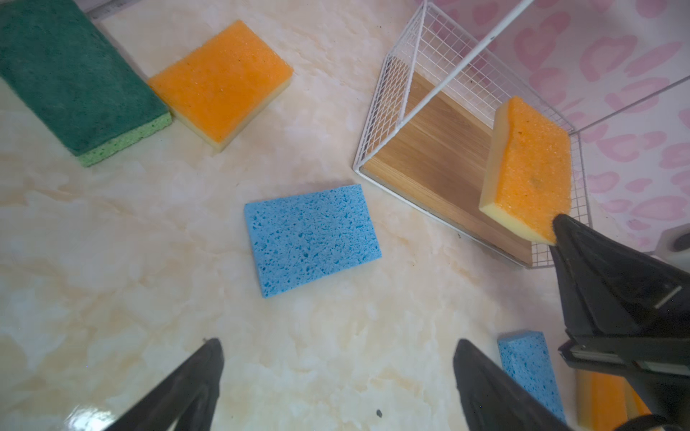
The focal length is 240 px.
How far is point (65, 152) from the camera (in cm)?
17.9
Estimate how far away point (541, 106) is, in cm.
46.8
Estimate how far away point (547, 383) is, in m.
0.296
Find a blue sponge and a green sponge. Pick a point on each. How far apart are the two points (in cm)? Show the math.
Blue sponge: pixel (312, 235), depth ≈ 22.2 cm
Green sponge: pixel (63, 68), depth ≈ 17.6 cm
Gap in the image plane ≈ 21.3 cm
Depth gap = 22.2 − 17.6 = 4.6 cm
Distance = √(gap in the image plane² + depth gap²) = √(21.3² + 4.6²) = 21.8 cm
